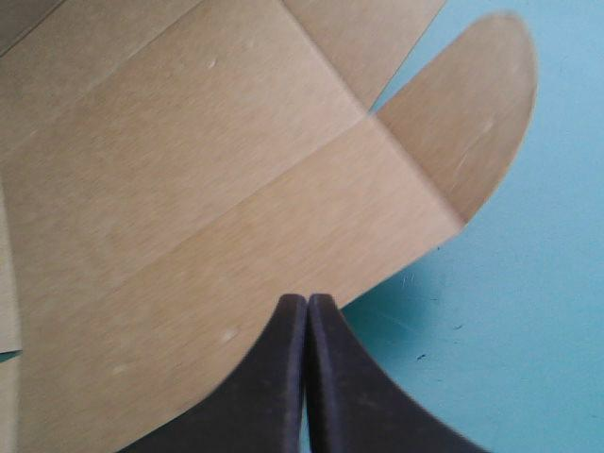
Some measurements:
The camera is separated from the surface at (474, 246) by 34.8 centimetres.
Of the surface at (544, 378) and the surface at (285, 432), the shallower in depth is the surface at (285, 432).
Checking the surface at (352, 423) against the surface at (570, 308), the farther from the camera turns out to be the surface at (570, 308).
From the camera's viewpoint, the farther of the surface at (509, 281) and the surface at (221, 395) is the surface at (509, 281).
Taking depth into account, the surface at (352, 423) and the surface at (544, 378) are 27.9 centimetres apart.
